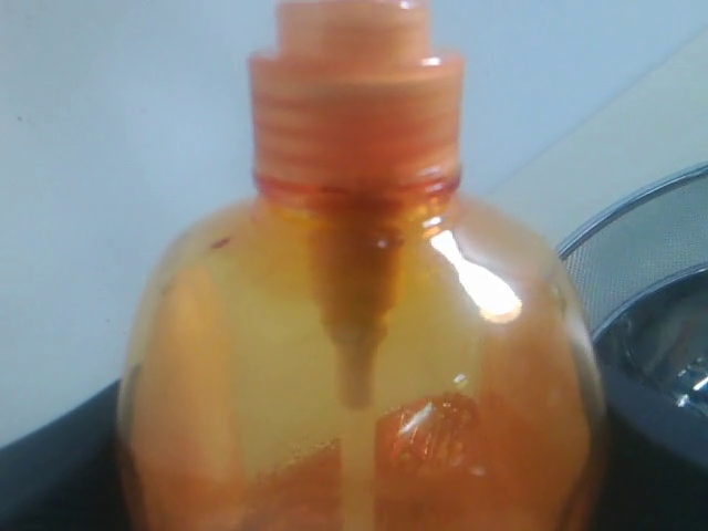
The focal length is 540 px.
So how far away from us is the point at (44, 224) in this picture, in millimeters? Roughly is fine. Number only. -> 389
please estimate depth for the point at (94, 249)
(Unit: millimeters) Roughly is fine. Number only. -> 407
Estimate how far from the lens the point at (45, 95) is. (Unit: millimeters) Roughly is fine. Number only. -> 366
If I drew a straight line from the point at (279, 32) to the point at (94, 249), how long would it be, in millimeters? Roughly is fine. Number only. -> 211
